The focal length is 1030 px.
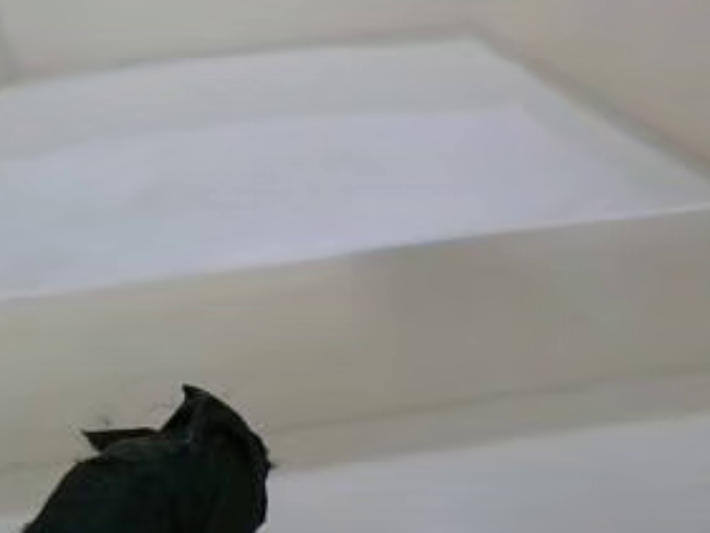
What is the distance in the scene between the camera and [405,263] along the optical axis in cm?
14.0

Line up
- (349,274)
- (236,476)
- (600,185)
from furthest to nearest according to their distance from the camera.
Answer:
(600,185), (349,274), (236,476)

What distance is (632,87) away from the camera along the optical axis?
21.1 cm

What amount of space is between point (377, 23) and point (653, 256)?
0.395 ft

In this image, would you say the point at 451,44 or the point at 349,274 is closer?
the point at 349,274

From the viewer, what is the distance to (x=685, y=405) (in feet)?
0.49

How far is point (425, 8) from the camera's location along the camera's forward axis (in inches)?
9.61

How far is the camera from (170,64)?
0.25m

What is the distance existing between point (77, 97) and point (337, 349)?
0.12 metres

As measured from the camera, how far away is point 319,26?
0.800 ft

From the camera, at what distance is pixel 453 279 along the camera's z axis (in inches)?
5.59

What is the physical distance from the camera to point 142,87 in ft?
0.79

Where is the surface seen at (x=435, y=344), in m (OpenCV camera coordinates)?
(0.012, 0.011, 0.148)

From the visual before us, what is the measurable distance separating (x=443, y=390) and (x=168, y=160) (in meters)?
0.09

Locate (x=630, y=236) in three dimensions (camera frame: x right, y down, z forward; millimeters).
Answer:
(38, -4, 141)

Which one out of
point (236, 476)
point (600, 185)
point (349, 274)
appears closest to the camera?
point (236, 476)

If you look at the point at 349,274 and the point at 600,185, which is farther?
the point at 600,185

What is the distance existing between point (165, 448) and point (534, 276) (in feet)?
0.23

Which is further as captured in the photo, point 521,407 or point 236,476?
point 521,407

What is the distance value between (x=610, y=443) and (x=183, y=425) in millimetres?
74

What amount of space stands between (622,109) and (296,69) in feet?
0.24

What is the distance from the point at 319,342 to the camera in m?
0.15

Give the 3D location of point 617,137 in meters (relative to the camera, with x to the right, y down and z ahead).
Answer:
(0.054, -0.026, 0.210)
